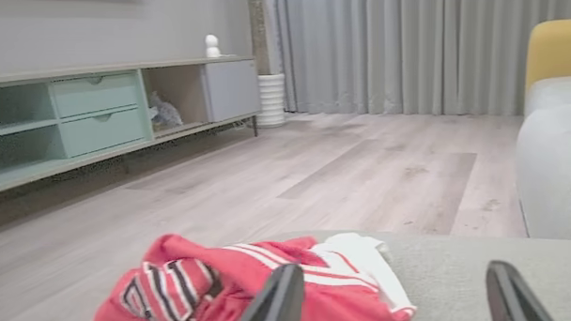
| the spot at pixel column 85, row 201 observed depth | 2.07 m |
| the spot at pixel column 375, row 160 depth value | 2.31 m |
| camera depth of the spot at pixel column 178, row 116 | 2.82 m |
